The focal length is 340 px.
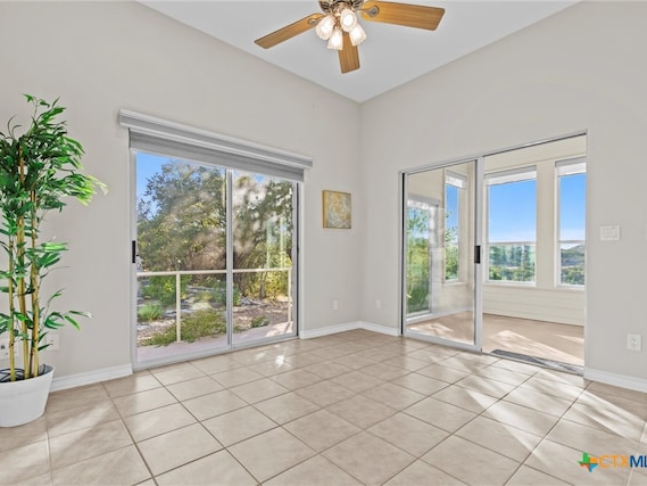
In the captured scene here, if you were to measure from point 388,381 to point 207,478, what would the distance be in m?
1.59

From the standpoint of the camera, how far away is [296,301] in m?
4.11

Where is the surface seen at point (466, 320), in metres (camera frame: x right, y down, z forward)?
(1.53, 0.83, 3.72)

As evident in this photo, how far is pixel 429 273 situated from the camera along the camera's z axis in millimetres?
4131

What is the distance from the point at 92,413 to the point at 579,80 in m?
4.43

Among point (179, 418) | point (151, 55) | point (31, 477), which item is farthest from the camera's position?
point (151, 55)

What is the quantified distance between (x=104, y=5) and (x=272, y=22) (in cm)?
137

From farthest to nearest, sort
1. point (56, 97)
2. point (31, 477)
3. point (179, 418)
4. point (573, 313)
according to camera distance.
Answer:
point (573, 313), point (56, 97), point (179, 418), point (31, 477)

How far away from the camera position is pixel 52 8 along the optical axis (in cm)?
247

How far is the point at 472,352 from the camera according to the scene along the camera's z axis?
11.8 feet

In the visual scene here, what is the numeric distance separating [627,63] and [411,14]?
190cm

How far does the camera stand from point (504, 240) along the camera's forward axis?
5932 mm

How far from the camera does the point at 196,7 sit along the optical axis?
2909mm

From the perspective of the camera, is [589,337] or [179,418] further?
[589,337]

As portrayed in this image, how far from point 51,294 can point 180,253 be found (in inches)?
40.9

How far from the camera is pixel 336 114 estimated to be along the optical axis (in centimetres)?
449

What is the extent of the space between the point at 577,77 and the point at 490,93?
72 cm

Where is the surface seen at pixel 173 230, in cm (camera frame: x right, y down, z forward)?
(-142, -12, 317)

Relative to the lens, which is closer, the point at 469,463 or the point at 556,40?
the point at 469,463

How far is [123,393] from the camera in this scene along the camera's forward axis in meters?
2.42

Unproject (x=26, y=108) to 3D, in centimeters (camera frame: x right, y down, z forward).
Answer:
(-213, -96, 237)

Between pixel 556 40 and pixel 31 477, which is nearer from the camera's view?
pixel 31 477

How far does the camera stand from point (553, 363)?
3.25m
